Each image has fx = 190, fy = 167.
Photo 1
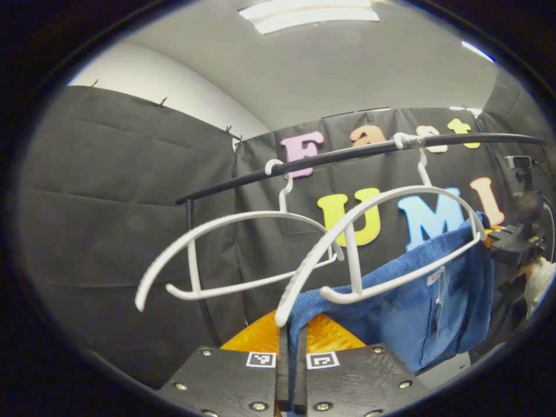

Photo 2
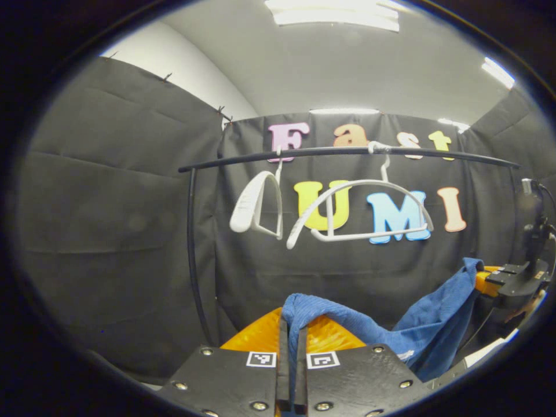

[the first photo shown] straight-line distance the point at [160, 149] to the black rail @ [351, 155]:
1.014 m
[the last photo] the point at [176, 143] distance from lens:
0.894 m
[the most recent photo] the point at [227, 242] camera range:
1.003 m
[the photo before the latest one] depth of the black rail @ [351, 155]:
0.237 m
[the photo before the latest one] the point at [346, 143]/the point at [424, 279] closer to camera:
the point at [424, 279]
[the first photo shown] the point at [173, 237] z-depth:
0.807 m
